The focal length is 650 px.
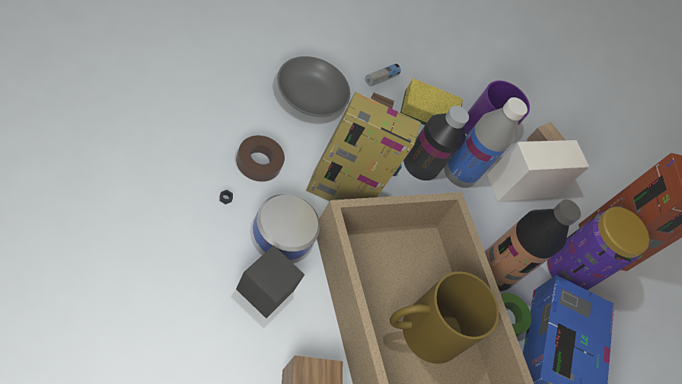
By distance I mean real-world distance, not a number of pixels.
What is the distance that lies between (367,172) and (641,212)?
15.79 inches

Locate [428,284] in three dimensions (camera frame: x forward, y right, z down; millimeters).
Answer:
(903, 122, 128)

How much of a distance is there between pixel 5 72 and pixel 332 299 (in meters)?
0.53

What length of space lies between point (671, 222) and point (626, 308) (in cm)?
16.6

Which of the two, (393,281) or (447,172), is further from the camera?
(447,172)

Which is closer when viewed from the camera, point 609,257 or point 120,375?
point 120,375

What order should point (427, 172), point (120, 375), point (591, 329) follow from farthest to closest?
point (427, 172), point (591, 329), point (120, 375)

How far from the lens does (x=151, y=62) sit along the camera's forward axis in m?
0.95

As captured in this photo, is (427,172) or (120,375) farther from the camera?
(427,172)

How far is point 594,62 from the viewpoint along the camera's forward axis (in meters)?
1.30

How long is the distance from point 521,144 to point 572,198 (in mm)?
179

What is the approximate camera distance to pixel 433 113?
1037 millimetres

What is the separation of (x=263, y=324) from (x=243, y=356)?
47mm

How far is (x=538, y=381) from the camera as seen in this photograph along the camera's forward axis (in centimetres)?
82.5

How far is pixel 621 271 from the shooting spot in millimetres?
1033

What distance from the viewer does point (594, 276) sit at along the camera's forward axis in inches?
36.45

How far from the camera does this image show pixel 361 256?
89.3cm

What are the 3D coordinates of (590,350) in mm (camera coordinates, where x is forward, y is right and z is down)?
(864, 331, 210)

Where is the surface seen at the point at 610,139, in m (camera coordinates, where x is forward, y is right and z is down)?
(1.191, 0.494, -0.095)

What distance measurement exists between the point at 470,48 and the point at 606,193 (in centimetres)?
35.3

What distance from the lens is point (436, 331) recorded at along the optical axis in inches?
30.85

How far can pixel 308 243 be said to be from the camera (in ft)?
2.76

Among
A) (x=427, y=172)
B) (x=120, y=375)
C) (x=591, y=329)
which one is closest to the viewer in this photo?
(x=120, y=375)
